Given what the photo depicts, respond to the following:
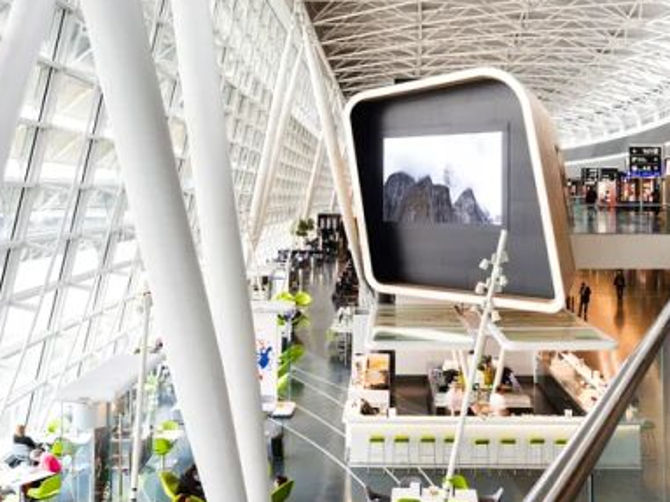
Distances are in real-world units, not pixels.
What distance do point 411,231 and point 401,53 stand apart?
47338 millimetres

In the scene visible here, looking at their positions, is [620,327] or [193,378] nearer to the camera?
[193,378]

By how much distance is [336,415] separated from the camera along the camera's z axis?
2223 centimetres

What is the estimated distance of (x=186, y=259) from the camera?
280 inches

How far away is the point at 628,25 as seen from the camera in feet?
151

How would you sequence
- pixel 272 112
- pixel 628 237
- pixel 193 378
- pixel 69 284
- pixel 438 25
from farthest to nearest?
pixel 438 25, pixel 272 112, pixel 628 237, pixel 69 284, pixel 193 378

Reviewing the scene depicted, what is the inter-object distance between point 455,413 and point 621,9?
1350 inches

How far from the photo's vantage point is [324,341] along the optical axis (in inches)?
1216

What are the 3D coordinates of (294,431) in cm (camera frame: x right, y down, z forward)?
(-103, 470, 2073)

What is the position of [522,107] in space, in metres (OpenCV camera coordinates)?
(3.52, -2.69, 14.21)

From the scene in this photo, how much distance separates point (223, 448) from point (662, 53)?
55820 mm

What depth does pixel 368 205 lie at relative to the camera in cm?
1759

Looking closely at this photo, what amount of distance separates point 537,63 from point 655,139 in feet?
37.4

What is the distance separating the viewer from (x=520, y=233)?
15.0m

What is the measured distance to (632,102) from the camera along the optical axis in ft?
248

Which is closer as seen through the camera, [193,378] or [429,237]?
[193,378]

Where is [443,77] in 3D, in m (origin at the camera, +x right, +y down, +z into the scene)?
(2.19, -3.49, 15.29)

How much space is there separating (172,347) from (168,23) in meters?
16.2

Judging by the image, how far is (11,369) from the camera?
18511mm

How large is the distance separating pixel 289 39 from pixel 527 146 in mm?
18085

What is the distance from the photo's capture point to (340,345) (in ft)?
96.0

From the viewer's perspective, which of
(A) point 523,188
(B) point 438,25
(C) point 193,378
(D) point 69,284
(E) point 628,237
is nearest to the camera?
(C) point 193,378

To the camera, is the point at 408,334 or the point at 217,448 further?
the point at 408,334
